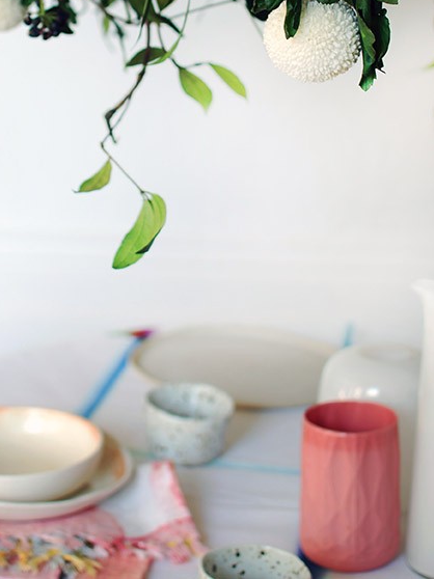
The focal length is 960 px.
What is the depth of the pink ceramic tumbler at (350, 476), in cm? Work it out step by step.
Edge pixels: (350, 401), (350, 572)
Actual size ≈ 15.8 cm
Apparent size = 572 − 401 = 171 px
Depth = focal length × actual size ÷ apparent size = 960 × 15.8 ÷ 171 = 88.7 cm
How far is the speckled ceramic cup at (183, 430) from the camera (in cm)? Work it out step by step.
Edge pixels: (144, 410), (234, 410)
Actual size ≈ 10.5 cm
Apparent size = 234 − 144 = 90 px
Depth = focal length × actual size ÷ apparent size = 960 × 10.5 ÷ 90 = 112.0 cm
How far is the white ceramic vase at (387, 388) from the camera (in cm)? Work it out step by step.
Edge pixels: (416, 349), (403, 512)
Actual size ≈ 17.8 cm
Apparent size = √((416 − 403)² + (512 − 349)²) = 164 px
Depth = focal length × actual size ÷ apparent size = 960 × 17.8 ÷ 164 = 104.2 cm
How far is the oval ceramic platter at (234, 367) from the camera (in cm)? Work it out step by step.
Edge pixels: (134, 355), (320, 376)
Actual size ≈ 28.8 cm
Apparent size = √((320 − 134)² + (376 − 355)²) = 187 px
Depth = focal length × actual size ÷ apparent size = 960 × 28.8 ÷ 187 = 147.9 cm
